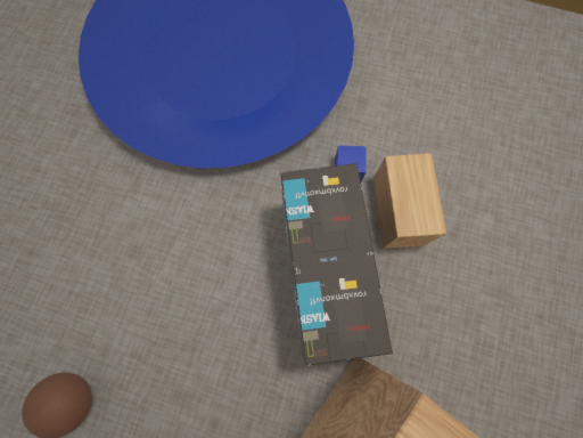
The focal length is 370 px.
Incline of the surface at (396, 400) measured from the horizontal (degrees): 90 deg
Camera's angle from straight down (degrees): 15 deg
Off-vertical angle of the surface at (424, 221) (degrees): 90 deg
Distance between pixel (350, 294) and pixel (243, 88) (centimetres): 22.6 cm
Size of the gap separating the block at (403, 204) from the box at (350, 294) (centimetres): 2.7 cm
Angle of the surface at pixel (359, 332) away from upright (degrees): 90 deg
